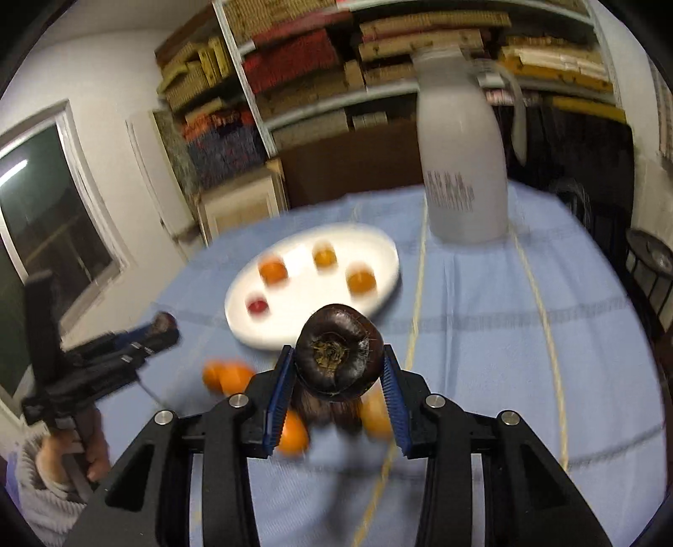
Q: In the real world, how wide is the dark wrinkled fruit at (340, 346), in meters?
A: It measures about 0.040 m.
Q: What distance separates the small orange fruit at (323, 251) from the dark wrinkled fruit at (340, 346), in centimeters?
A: Best guess: 29.8 cm.
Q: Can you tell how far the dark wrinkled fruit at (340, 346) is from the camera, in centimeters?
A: Depth: 11.0 cm.
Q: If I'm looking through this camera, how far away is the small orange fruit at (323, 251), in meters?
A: 0.396 m, roughly.
